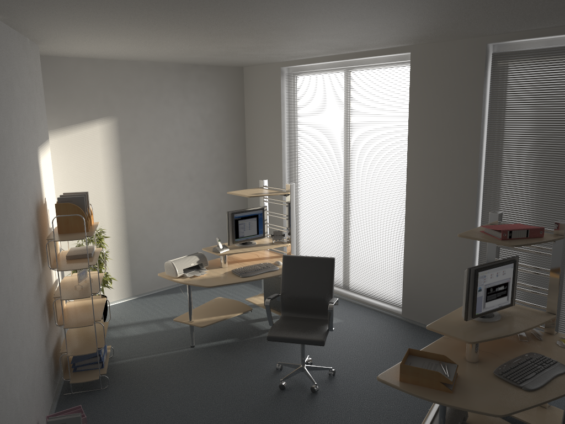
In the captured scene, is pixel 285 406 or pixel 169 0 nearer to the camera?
pixel 169 0

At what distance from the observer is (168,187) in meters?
6.51

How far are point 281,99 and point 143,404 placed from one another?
4.17m

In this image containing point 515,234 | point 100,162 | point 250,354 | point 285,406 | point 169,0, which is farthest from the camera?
point 100,162

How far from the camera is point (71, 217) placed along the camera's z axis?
411 centimetres

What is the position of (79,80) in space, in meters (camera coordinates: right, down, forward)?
(-2.31, -1.50, 5.56)

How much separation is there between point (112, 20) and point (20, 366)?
7.90 ft

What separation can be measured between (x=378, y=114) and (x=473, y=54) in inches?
49.1

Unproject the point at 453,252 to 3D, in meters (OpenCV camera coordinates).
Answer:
(1.75, 0.41, 5.01)

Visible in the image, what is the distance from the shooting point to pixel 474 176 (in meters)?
4.72

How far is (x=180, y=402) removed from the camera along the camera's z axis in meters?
4.07

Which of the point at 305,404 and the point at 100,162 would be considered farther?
the point at 100,162

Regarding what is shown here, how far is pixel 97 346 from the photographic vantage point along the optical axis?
13.8 ft

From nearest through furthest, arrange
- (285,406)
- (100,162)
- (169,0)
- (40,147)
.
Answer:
(169,0), (285,406), (40,147), (100,162)

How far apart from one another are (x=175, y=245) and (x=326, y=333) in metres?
3.27

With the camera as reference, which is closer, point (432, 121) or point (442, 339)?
point (442, 339)

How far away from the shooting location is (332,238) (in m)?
6.50

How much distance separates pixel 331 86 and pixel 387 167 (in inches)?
52.8

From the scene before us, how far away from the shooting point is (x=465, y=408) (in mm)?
2705

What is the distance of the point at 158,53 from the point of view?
531cm

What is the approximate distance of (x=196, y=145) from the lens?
6.71 m

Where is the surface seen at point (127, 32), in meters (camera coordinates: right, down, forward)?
(-1.23, -1.42, 3.88)

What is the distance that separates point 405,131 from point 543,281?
2.07m
